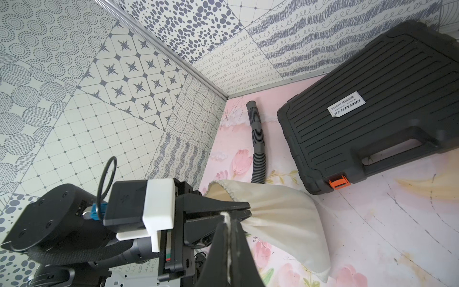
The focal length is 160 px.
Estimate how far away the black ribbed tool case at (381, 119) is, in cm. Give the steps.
Actual size ≈ 27.9 cm
Endpoints: (358, 52), (397, 165)
Size in pixels = √((397 - 358)² + (165 - 52)²) = 120 px
Depth = focal length × actual size / size in pixels = 160 × 27.9 / 120 = 37.2 cm
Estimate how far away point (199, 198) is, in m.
0.20
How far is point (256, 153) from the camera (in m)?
0.59
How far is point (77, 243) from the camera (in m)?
0.16
